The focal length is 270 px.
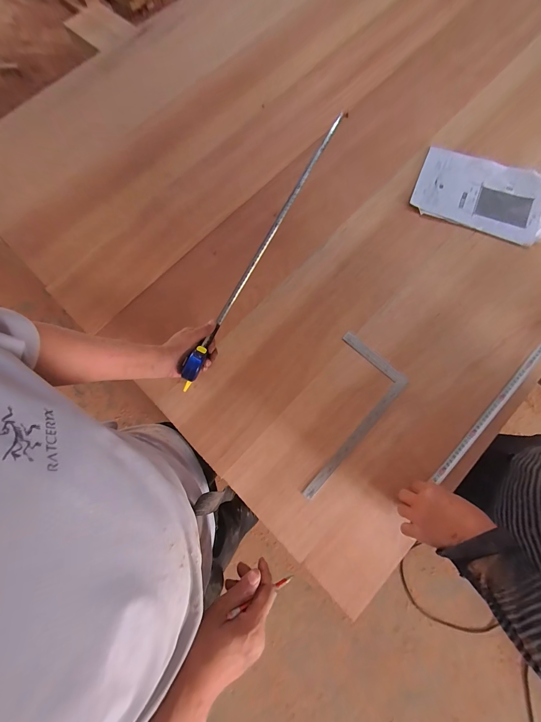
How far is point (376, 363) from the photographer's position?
56.8cm

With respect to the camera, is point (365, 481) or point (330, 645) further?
point (330, 645)

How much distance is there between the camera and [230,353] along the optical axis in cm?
58.2

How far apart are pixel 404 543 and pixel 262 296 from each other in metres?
0.56

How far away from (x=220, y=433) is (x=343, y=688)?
1.41 m

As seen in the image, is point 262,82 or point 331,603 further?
point 331,603

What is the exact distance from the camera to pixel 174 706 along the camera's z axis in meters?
0.28

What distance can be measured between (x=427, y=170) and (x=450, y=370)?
1.663ft

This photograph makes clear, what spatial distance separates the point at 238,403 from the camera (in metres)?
0.56

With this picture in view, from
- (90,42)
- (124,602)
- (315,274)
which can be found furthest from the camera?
(90,42)

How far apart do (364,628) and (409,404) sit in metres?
1.26

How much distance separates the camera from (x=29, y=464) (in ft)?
0.62

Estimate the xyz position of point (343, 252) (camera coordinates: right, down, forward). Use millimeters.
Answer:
(174, -257, 634)

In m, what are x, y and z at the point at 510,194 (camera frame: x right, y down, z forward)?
(0.574, -0.398, 0.639)

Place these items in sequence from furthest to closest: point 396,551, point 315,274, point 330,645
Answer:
point 330,645, point 315,274, point 396,551

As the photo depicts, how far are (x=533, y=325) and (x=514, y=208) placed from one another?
291 millimetres

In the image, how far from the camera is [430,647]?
3.734 feet

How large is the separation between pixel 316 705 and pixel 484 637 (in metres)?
0.75

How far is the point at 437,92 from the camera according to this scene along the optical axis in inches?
28.80

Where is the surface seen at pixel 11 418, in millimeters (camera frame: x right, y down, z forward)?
(-187, 42, 193)

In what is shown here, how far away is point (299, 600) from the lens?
1172 mm

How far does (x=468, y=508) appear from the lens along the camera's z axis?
399 mm

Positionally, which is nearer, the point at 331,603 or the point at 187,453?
the point at 187,453
